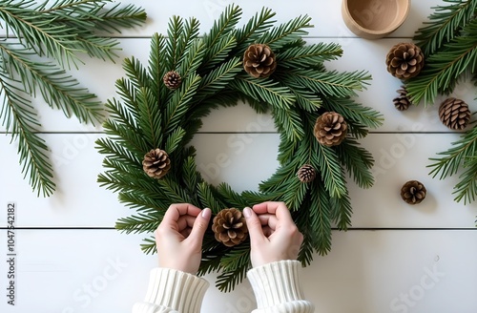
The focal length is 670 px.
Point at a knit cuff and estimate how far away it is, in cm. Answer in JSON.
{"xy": [276, 283], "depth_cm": 99.3}
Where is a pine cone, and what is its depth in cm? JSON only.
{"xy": [230, 227], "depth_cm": 101.3}
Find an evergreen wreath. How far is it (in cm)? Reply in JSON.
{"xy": [222, 83], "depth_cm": 106.0}
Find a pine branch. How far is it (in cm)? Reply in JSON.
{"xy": [327, 81], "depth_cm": 104.6}
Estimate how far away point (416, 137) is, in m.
1.121
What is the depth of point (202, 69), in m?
1.074
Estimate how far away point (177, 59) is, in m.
1.060
